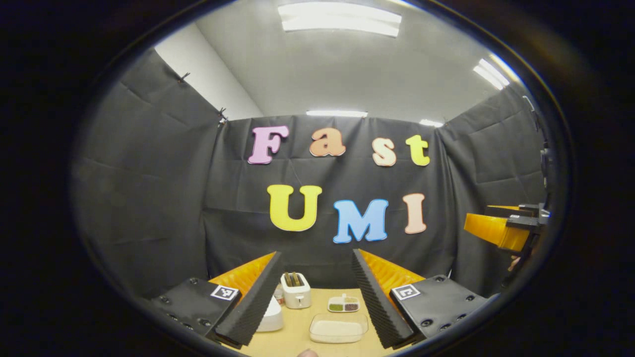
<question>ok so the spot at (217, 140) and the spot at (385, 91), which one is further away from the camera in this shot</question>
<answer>Looks like the spot at (385, 91).</answer>
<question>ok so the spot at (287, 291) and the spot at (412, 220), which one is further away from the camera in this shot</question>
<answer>Looks like the spot at (412, 220).</answer>
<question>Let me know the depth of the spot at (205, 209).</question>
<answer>Roughly 97.9 cm from the viewpoint.</answer>
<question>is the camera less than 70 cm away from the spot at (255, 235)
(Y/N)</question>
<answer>N</answer>
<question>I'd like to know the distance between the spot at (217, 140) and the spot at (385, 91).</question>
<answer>Just about 265.8 cm.</answer>
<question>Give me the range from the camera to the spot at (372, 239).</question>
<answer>The spot at (372, 239) sits about 94.2 cm away.</answer>
